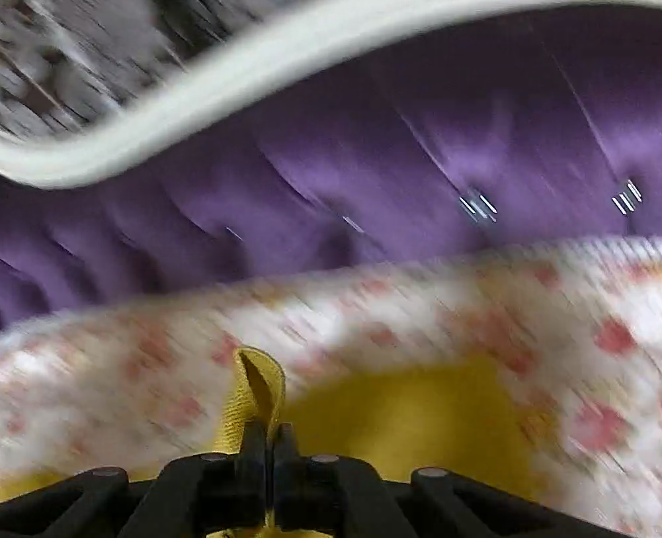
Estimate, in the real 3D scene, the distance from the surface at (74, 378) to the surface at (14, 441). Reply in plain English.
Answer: The distance is about 8.1cm.
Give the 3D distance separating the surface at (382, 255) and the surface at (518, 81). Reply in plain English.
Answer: I'd say 13.8cm.
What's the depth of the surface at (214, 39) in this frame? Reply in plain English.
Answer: It's 34.3cm away.
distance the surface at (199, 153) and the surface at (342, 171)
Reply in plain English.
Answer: About 11.2cm, straight-line.
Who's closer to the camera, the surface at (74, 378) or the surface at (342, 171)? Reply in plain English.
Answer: Should be the surface at (342, 171).
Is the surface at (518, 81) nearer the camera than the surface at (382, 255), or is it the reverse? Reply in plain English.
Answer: the surface at (518, 81)
